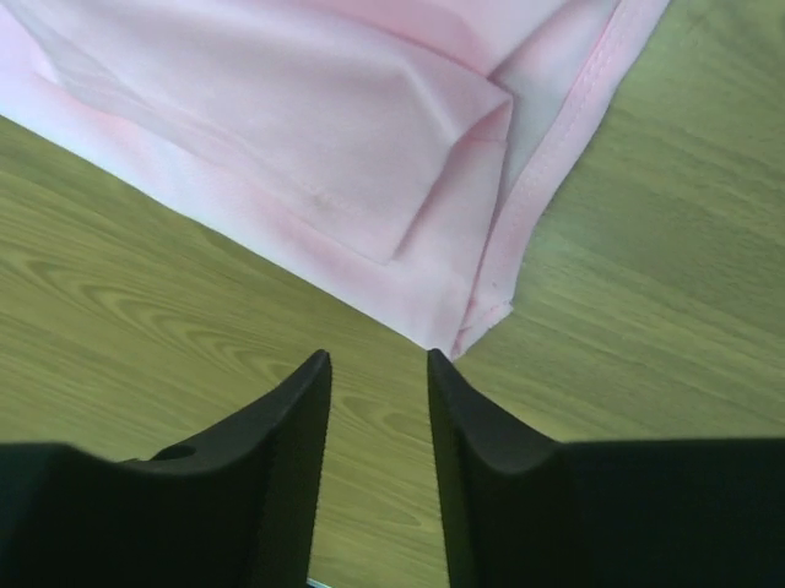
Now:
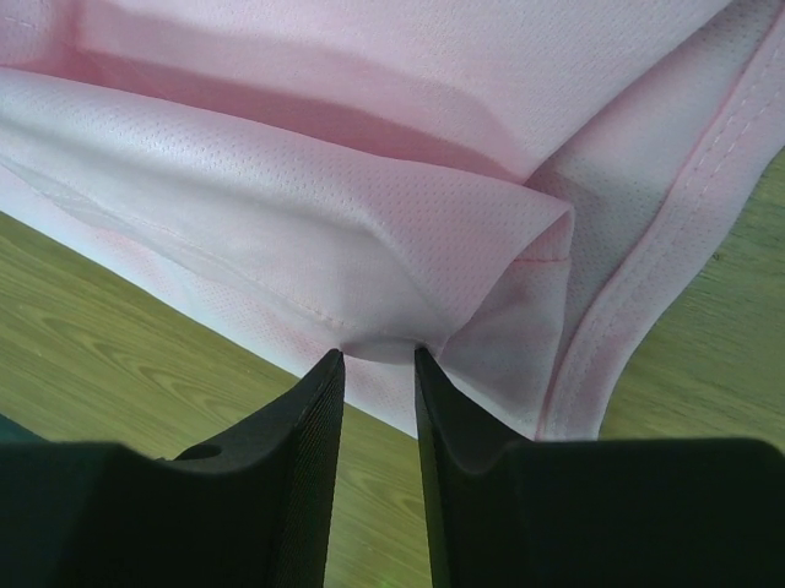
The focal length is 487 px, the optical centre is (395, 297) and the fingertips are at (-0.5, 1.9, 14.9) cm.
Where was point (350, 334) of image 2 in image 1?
[336, 211]
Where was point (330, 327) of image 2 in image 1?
[319, 202]
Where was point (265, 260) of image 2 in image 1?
[278, 135]
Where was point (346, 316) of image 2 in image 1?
[337, 191]
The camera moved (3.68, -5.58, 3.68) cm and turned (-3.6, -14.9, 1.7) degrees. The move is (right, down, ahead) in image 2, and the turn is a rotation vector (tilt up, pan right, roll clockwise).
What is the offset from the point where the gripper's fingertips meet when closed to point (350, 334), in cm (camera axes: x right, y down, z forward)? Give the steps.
Same point in image 1: (336, 211)
Lens distortion: small
Corrected for the turn = (336, 211) rotated by (3.6, 14.9, -1.7) degrees = (460, 179)
Parallax in y = 179 - 334 = -155 px
Pixels from centre = 179 - 297 = -118 px
Depth = (focal length * move down - pixels from centre * move ahead) / parallax = (487 * (-5.58) - (-118) * 3.68) / (-155) = (-2717.46 - (-434.24)) / (-155) = -2283.22 / (-155) = 14.7 cm
Right of the camera = (x - centre x) * depth / focal length = (350 - 395) * 14.7 / 487 = -1.4 cm
Down from the camera = (y - centre y) * depth / focal length = (334 - 297) * 14.7 / 487 = 1.1 cm
Offset = (right, down, depth) - fingertips = (-1.4, 1.1, 14.7) - (-0.5, 1.9, 14.9) = (-0.9, -0.8, -0.2) cm
Between the fingers? maybe
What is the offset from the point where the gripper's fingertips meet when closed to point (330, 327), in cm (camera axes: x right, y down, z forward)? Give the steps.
Same point in image 1: (319, 202)
Lens distortion: small
Corrected for the turn = (319, 202) rotated by (3.6, 14.9, -1.7) degrees = (443, 171)
Parallax in y = 171 - 327 = -156 px
Pixels from centre = 171 - 297 = -126 px
Depth = (focal length * move down - pixels from centre * move ahead) / parallax = (487 * (-5.58) - (-126) * 3.68) / (-156) = (-2717.46 - (-463.68)) / (-156) = -2253.78 / (-156) = 14.4 cm
Right of the camera = (x - centre x) * depth / focal length = (330 - 395) * 14.4 / 487 = -1.9 cm
Down from the camera = (y - centre y) * depth / focal length = (327 - 297) * 14.4 / 487 = 0.9 cm
Offset = (right, down, depth) - fingertips = (-1.9, 0.9, 14.4) - (-0.5, 1.9, 14.9) = (-1.4, -1.0, -0.5) cm
Between the fingers? maybe
